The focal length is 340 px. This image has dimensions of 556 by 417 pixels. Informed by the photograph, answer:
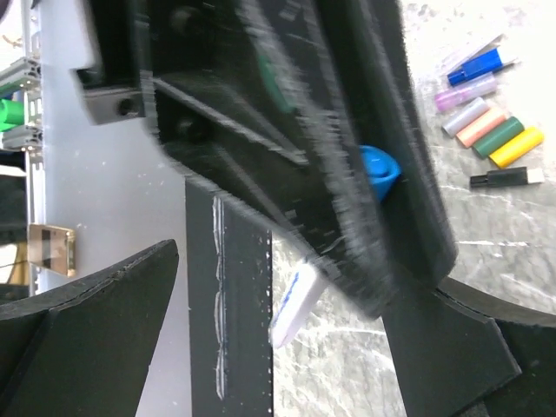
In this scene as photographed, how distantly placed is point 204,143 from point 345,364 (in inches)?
10.41

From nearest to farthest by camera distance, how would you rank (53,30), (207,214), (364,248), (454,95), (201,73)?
(364,248) < (201,73) < (454,95) < (207,214) < (53,30)

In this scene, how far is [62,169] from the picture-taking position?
57.4cm

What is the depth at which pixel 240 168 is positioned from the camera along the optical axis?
10.0 cm

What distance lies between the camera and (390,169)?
0.243ft

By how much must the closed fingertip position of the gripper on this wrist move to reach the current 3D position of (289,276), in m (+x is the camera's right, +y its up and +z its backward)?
(0.010, -0.049, -0.182)

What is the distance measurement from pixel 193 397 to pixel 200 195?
0.788ft

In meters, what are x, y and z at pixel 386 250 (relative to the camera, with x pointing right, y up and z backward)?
(0.022, -0.009, -0.072)

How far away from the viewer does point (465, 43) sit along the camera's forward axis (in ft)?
0.805

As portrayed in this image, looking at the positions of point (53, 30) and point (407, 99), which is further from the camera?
point (53, 30)

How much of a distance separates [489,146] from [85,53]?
575mm

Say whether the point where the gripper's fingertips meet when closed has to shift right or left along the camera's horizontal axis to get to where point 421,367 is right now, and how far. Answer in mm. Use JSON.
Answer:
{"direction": "right", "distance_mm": 45}

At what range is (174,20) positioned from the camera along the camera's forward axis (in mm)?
81

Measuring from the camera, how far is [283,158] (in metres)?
0.085

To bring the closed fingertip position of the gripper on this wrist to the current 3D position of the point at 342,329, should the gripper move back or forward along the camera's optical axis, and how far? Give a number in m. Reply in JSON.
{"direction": "forward", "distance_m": 0.153}

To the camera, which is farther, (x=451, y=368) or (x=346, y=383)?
(x=346, y=383)

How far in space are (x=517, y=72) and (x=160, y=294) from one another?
0.260 metres

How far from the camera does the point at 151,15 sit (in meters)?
0.078

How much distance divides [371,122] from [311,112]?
0.017 metres

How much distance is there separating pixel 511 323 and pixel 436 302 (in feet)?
0.084

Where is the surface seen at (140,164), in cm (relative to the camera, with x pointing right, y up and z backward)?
(-19.1, 5.6, -45.1)

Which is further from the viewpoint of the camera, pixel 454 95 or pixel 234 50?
pixel 454 95

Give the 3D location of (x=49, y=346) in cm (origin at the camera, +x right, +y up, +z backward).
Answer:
(-5.0, -3.0, -7.2)

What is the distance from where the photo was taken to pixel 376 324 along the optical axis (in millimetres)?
286

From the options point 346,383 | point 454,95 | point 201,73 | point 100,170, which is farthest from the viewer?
point 100,170

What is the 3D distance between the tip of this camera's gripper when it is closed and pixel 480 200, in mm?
174

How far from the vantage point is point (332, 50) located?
0.070m
